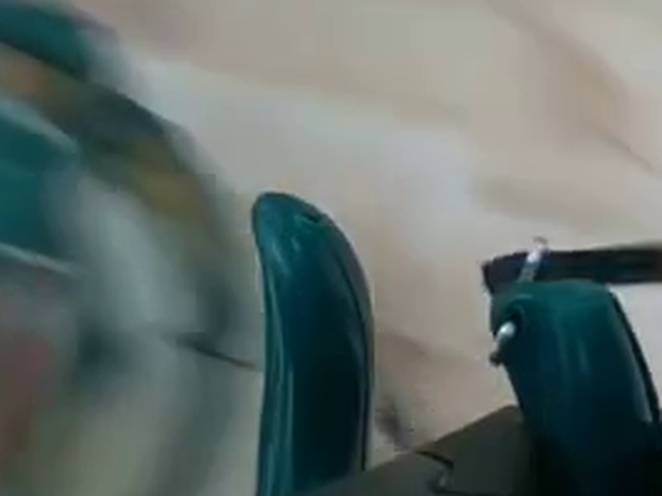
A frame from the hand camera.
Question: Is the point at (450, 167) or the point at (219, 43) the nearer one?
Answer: The point at (450, 167), I think.

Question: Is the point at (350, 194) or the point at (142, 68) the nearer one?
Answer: The point at (350, 194), I think.

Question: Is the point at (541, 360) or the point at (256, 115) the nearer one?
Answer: The point at (541, 360), I think.

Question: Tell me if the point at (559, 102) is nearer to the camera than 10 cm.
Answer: No.

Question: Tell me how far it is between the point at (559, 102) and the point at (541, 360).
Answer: They're about 17.0 cm apart.

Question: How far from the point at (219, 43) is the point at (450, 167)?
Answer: I get 10.8 cm.

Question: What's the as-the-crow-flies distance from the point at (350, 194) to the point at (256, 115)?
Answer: Estimated: 5.0 cm.

